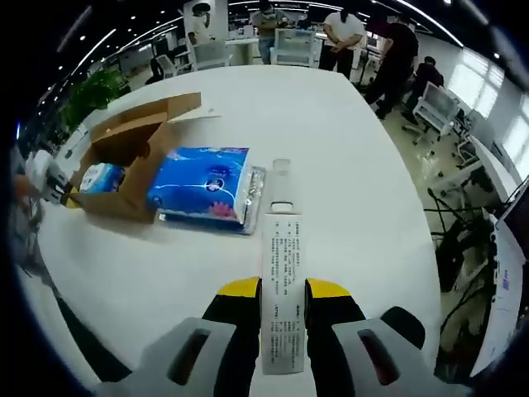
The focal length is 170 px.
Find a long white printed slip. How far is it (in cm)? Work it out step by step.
Pixel: (283, 277)
Edge pixels: (262, 266), (303, 267)
Apparent span = √((303 - 262)² + (267 - 266)²) = 41 px
Actual span ≈ 2.4 cm
Distance from the camera = focal length · actual span / apparent span = 170 · 2.4 / 41 = 10.0 cm
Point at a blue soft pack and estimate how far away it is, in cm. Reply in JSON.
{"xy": [201, 182], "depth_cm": 18.7}
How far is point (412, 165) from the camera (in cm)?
150.5
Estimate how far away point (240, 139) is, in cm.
33.2
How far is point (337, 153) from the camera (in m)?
0.32
